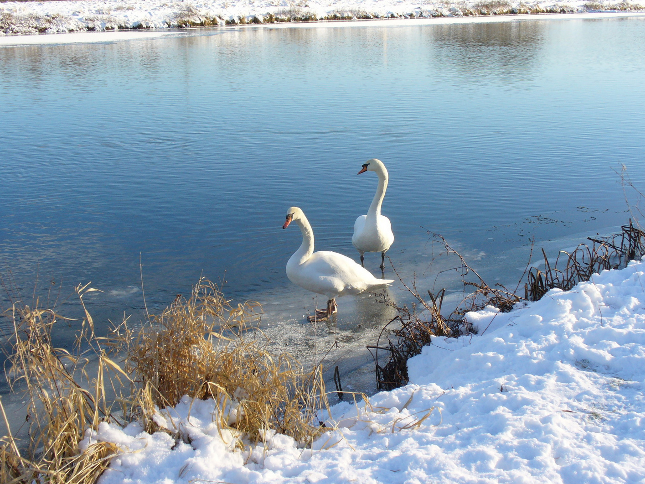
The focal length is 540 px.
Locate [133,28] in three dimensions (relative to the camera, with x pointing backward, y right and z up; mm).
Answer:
(-39633, -13874, 15644)

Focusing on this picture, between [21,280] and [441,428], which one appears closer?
[441,428]

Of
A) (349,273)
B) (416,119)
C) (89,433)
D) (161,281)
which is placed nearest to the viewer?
(89,433)

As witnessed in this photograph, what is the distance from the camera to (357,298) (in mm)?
6266

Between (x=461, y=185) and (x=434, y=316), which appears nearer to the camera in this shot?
(x=434, y=316)

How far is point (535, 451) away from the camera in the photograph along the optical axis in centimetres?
261

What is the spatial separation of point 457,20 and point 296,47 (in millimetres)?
19876

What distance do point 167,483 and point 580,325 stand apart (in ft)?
9.29

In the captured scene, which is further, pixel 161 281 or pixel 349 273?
pixel 161 281

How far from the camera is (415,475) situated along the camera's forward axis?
8.46 ft

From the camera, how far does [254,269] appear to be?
6788 mm

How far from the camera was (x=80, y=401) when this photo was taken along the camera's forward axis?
287 centimetres

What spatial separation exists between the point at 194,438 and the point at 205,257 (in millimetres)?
4396

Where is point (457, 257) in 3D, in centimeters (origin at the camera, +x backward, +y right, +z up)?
(-699, 175, -21)

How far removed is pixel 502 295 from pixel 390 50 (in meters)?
23.9

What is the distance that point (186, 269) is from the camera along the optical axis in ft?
22.2

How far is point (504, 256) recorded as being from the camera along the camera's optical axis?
6.93 m

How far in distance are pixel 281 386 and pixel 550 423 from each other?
1491mm

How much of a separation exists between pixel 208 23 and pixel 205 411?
44215 millimetres

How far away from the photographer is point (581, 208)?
8583 millimetres

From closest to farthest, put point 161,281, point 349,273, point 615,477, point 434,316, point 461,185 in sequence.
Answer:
point 615,477 → point 434,316 → point 349,273 → point 161,281 → point 461,185

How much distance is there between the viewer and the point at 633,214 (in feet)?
26.5

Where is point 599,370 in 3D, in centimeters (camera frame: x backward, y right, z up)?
(-329, 169, -78)
